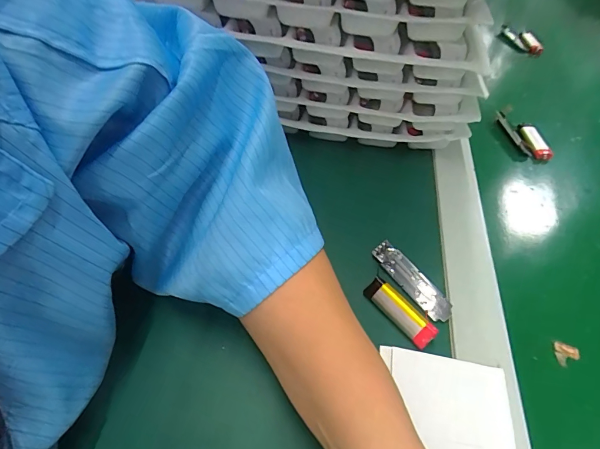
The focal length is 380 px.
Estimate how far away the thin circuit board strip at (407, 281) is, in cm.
27.9
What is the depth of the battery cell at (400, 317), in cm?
26.0
